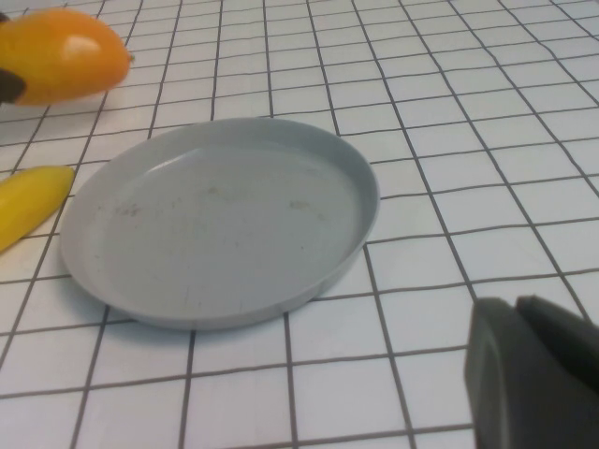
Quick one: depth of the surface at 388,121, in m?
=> Depth: 0.431 metres.
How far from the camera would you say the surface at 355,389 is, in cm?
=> Estimated at 26.4 centimetres.
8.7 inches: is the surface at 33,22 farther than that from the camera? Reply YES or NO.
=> YES
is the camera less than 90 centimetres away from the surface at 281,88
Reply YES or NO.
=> YES
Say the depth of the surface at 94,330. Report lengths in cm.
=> Roughly 30.4 centimetres from the viewpoint.
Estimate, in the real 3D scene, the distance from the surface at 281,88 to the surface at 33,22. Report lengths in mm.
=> roughly 192 millimetres
